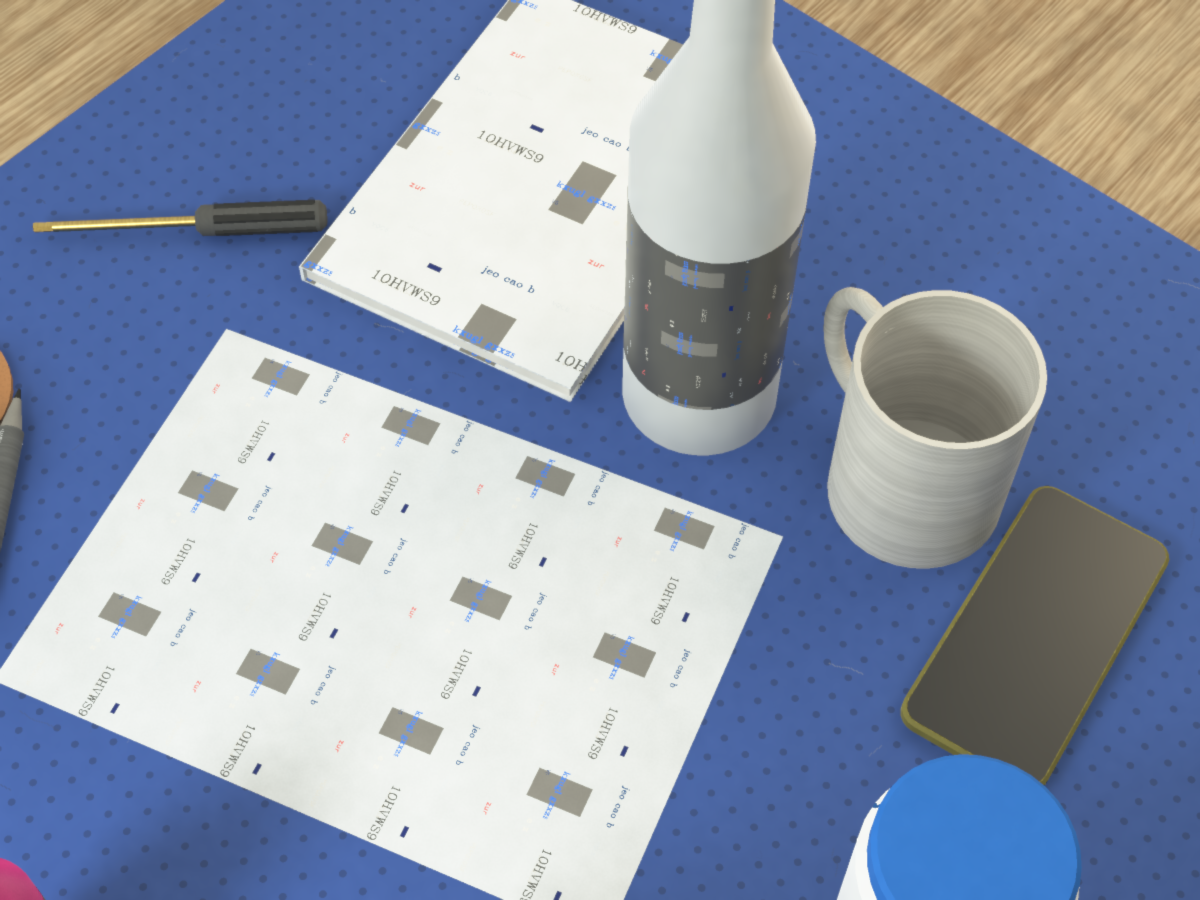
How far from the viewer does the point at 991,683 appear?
32.87 inches

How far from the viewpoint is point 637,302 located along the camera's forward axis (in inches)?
32.84

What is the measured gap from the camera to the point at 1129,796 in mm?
816

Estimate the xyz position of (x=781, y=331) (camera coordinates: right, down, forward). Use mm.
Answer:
(82, -53, 852)

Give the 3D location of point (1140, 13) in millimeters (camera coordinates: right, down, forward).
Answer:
(607, -490, 2121)

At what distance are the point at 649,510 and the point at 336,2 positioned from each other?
1.224 feet

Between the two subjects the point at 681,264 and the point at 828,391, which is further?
the point at 828,391

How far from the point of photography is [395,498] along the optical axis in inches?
35.16

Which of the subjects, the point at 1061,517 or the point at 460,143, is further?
the point at 460,143

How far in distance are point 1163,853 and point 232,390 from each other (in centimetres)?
48.1

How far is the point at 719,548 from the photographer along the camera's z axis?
0.88 metres

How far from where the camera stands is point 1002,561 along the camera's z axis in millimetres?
868

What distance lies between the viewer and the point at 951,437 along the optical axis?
0.91 meters

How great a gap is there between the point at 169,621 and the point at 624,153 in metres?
0.34

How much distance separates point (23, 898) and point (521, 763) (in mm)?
227

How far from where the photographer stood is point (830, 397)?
36.42 inches

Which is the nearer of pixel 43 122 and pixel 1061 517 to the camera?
pixel 1061 517
